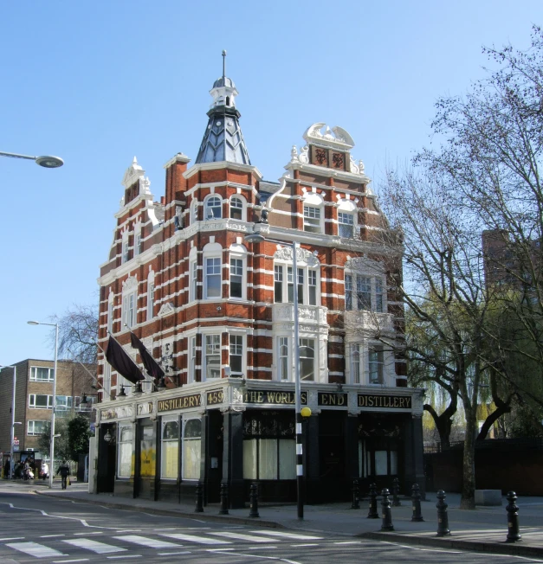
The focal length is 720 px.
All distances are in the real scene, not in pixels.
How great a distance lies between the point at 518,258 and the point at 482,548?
327 inches

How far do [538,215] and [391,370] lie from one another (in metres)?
15.1

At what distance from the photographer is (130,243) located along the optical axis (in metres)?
39.8

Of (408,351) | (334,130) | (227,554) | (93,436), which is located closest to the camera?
(227,554)

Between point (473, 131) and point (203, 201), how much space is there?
48.1 feet

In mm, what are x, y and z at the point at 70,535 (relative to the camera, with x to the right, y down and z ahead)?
(-5058, 6377, 18250)

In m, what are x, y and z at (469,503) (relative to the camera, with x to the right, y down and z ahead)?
(7.13, 7.99, 26.08)

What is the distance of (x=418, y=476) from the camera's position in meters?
33.2

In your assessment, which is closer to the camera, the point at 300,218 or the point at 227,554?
the point at 227,554

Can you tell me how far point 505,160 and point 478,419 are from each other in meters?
26.2

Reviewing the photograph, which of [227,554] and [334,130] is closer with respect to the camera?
[227,554]

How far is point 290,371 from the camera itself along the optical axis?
31578 millimetres

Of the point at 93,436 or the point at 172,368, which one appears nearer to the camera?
the point at 172,368

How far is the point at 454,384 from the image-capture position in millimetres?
33344

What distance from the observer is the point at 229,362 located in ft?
99.8

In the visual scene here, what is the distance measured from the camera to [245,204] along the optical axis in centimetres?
3244

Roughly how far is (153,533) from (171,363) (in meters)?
14.4

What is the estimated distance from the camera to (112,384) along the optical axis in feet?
132

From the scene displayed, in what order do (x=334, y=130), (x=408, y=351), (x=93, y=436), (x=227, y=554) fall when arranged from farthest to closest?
(x=93, y=436) → (x=334, y=130) → (x=408, y=351) → (x=227, y=554)

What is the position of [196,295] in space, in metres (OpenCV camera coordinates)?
(-3.27, 0.58, 31.47)

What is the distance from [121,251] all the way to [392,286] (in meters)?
18.5

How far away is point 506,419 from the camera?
4838 cm

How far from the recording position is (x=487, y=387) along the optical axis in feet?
123
